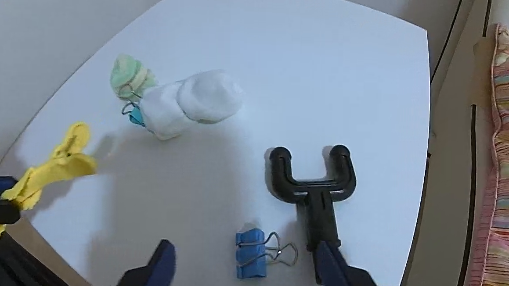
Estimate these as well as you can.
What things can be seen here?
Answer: White bundle, pale green item, blue clips, black Y-shaped object, yellow object, white table, colourful fabric, gripper tips
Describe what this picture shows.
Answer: A white table holds a soft white bundle with a clip on it, a blue binder clip and a black Y-shaped object, with a yellow object at the left edge and dark gripper tips at the bottom.
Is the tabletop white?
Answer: Yes, the tabletop is white.
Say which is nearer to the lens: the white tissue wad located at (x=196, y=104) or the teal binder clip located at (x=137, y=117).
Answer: white tissue wad
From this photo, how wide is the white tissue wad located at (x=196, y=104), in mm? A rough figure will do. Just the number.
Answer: 38
